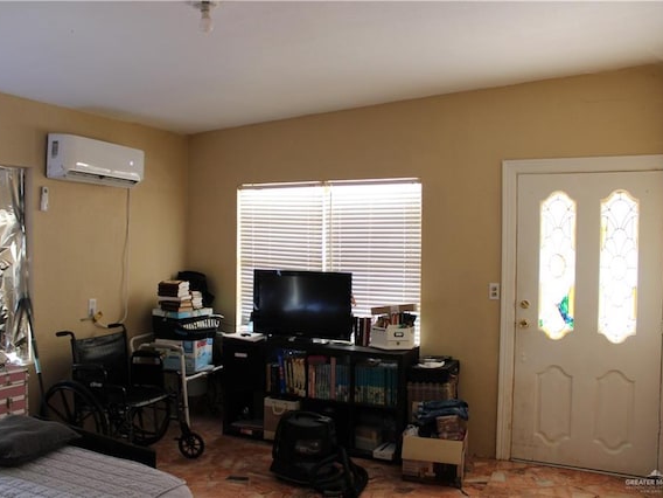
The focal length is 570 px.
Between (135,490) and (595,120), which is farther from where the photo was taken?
(595,120)

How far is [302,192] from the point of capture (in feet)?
15.0

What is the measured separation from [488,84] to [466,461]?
250 cm

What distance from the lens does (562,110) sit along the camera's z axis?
12.2 feet

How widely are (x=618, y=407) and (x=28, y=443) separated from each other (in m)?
3.30

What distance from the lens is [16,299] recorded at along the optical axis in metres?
3.70

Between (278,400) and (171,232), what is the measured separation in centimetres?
175

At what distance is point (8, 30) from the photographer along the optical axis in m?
2.57

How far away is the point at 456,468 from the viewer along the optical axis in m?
3.42

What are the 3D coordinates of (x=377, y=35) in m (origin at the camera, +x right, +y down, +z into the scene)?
(0.23, -1.07, 2.85)

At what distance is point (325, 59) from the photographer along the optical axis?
318cm

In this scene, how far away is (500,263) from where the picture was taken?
12.7ft

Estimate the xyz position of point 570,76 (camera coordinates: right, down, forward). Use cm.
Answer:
(152, -110, 367)

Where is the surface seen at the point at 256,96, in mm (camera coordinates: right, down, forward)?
(-516, -1043, 3884)

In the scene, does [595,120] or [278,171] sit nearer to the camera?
[595,120]

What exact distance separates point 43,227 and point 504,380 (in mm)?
3255

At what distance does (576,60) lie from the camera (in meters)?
3.35

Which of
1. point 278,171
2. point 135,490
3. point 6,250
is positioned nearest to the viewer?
point 135,490

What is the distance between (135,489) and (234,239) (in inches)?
115

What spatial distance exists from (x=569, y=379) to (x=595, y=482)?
622 millimetres

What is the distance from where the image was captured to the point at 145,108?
4018 millimetres

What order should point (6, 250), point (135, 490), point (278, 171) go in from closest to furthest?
point (135, 490)
point (6, 250)
point (278, 171)
